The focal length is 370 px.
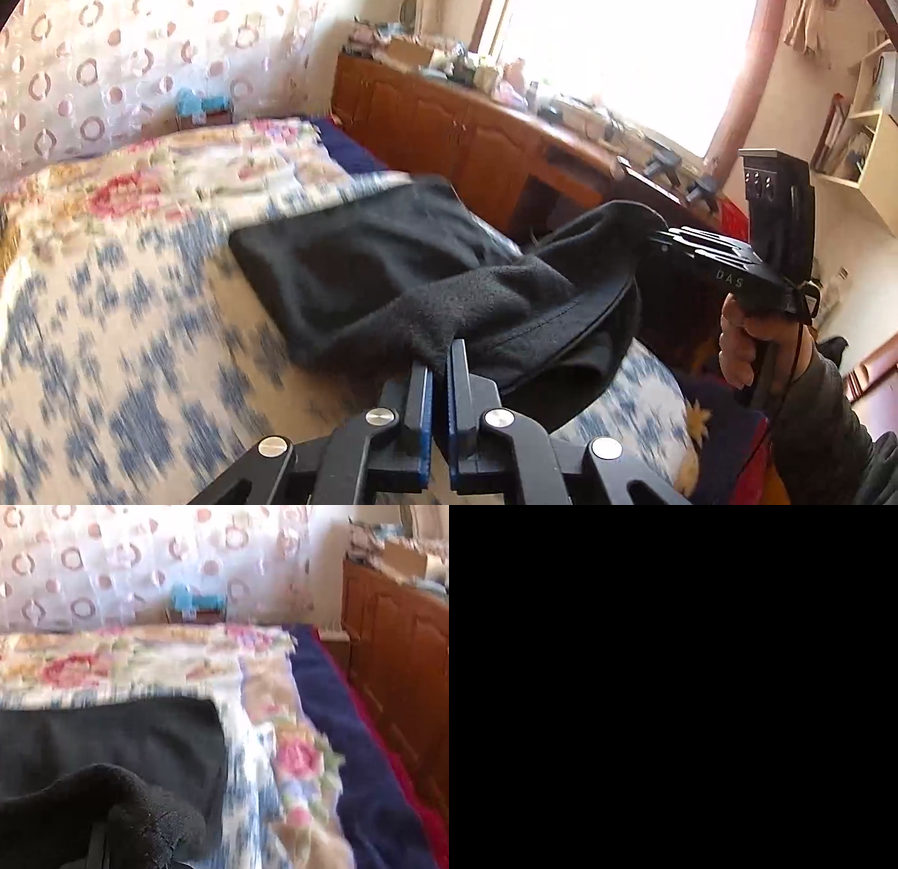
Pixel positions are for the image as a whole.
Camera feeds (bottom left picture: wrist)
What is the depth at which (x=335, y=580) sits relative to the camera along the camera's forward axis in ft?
6.536

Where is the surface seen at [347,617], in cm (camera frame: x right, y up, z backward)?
(70.4, 39.8, -198.5)

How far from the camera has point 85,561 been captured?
6.171 ft

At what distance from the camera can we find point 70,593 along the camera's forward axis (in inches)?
76.71

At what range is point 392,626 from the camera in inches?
59.59

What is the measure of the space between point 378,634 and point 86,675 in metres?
1.312

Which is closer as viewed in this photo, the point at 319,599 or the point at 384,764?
the point at 384,764

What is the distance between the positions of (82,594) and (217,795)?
1995 mm

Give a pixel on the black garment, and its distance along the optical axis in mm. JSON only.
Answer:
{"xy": [116, 745], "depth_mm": 235}

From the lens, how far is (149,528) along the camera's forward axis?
1840mm

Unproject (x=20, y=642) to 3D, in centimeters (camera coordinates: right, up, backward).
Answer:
(-80.0, 20.0, -133.3)

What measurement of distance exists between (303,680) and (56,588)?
158.1cm

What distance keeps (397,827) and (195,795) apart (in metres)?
0.468

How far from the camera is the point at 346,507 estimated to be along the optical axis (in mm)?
1829

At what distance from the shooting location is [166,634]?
1.327 m

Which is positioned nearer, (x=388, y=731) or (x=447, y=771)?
(x=447, y=771)

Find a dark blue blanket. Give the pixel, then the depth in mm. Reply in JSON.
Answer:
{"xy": [367, 799], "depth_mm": 593}

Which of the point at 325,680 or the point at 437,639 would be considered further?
the point at 437,639

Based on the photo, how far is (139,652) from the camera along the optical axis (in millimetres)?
1193
